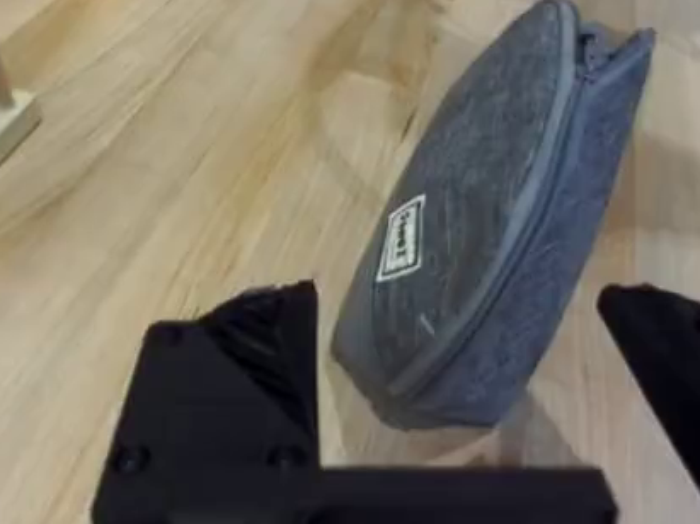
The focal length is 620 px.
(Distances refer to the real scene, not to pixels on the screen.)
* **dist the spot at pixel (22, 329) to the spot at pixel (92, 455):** 6 cm
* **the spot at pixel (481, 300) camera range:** 20 cm
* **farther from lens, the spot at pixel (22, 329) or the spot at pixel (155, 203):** the spot at pixel (155, 203)
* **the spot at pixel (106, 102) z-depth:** 32 cm
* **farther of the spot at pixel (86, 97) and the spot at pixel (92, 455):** the spot at pixel (86, 97)
